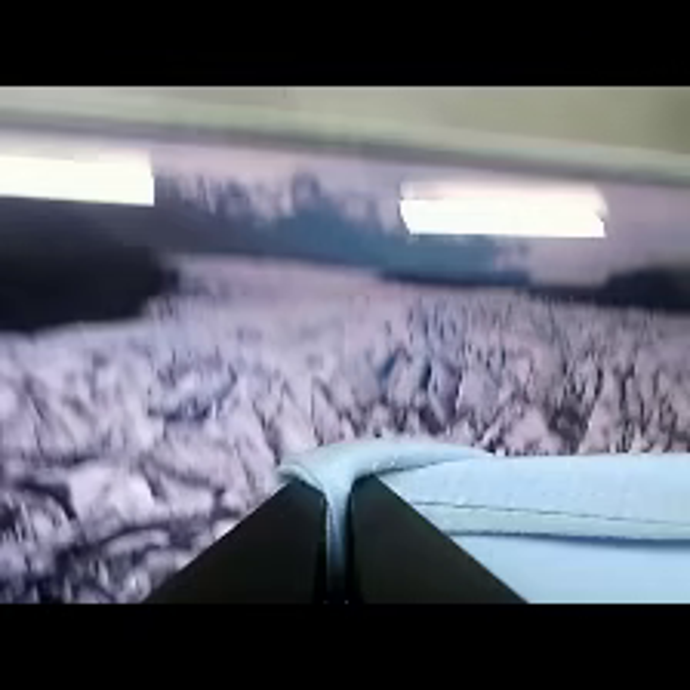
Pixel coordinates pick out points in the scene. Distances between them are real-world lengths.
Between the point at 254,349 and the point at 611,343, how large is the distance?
456 millimetres

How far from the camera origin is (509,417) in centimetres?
81.6

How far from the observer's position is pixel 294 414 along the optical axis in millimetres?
749

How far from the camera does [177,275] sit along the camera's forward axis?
2.690 ft

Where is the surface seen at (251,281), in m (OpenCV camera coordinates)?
(-0.082, -0.086, 0.846)

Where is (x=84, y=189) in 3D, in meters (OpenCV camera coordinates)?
(-0.276, -0.194, 0.857)

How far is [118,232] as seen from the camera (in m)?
0.833

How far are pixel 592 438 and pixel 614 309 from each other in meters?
0.222

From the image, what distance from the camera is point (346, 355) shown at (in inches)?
32.10

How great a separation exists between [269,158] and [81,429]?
0.470 metres

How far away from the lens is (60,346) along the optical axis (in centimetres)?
73.0

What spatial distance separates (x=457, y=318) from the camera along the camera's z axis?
891mm

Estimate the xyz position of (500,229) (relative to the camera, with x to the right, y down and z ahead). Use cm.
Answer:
(24.1, -17.3, 100.3)

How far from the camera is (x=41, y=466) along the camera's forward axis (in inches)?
25.66

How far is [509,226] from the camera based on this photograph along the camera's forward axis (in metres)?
1.011

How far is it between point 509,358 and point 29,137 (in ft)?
2.063

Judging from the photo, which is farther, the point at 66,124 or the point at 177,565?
the point at 66,124

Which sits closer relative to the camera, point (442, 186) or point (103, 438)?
point (103, 438)

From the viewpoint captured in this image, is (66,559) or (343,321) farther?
(343,321)

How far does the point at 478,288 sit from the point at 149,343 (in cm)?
41.8
